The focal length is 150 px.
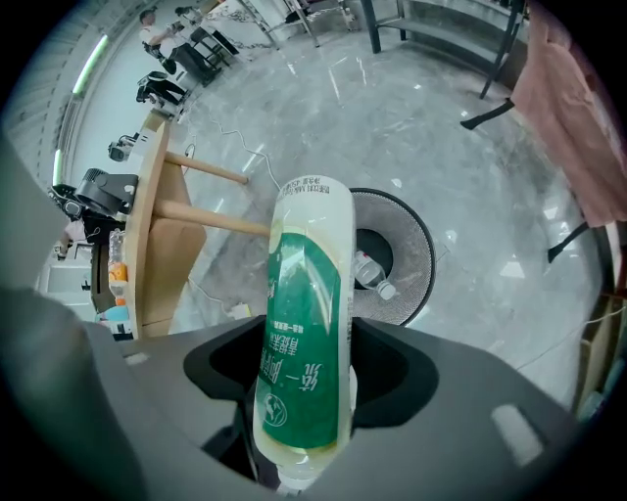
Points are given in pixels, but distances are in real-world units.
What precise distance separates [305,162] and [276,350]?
634 millimetres

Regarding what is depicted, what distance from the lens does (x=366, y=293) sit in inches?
17.70

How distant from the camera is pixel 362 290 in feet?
1.49

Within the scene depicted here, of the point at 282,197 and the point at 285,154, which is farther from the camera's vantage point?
the point at 285,154

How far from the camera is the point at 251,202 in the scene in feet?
2.17

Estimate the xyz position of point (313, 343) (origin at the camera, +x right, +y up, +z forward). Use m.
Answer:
(0.001, -0.046, 0.062)

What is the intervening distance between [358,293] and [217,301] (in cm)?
75.6

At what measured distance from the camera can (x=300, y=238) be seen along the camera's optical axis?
0.252 feet

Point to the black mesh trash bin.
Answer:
[416,257]

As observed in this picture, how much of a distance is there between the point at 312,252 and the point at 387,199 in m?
0.18

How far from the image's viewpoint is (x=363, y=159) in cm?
46.9

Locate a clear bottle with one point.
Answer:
(371,275)

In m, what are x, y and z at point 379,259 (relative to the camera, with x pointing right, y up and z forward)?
(0.216, -0.041, 0.435)

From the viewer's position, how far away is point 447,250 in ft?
1.17

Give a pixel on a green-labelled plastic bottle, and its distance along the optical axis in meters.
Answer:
[306, 324], 0.064 meters

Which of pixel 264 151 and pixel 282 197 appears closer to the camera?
pixel 282 197

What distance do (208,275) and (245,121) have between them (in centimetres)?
101.3

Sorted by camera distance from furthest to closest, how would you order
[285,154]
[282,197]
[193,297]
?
[193,297] → [285,154] → [282,197]

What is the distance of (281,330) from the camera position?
0.07 meters

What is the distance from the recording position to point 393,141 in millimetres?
427
